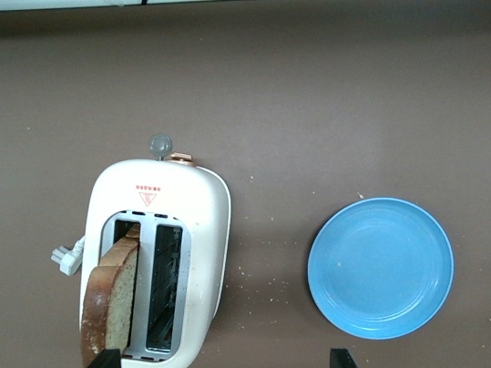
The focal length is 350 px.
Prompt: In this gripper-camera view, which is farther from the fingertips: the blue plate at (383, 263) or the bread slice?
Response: the blue plate

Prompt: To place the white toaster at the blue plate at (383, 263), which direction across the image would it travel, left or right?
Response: right

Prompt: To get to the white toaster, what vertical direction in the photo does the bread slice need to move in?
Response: up

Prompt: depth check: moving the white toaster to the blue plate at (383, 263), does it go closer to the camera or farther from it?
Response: farther

